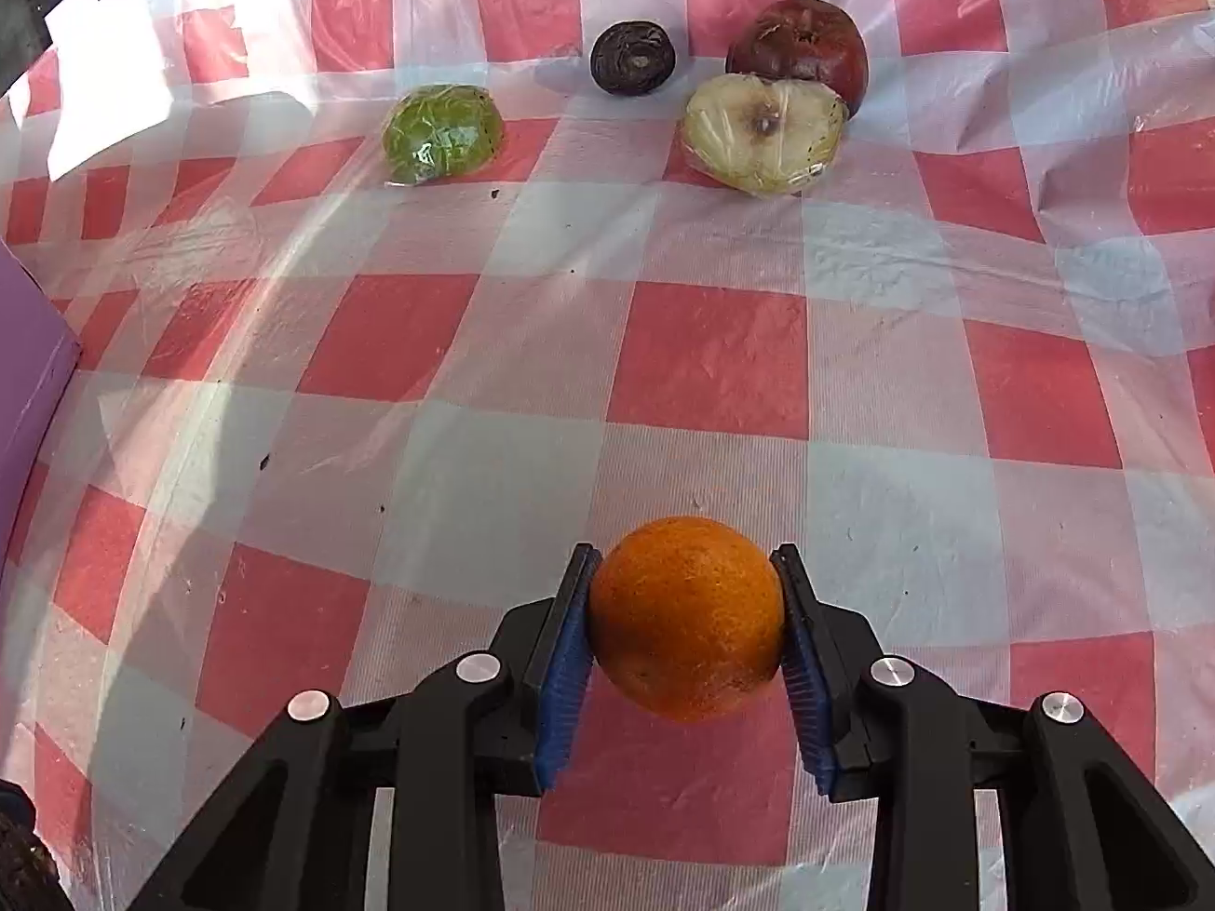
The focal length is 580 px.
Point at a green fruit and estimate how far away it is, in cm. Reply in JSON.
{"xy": [441, 128], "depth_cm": 20.8}
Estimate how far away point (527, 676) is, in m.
0.077
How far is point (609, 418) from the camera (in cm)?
16.0
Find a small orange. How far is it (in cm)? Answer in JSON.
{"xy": [684, 599], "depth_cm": 9.1}
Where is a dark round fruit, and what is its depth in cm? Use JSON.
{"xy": [633, 58], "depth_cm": 23.9}
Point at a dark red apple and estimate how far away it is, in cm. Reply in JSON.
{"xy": [799, 36], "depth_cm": 20.0}
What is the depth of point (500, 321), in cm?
17.9
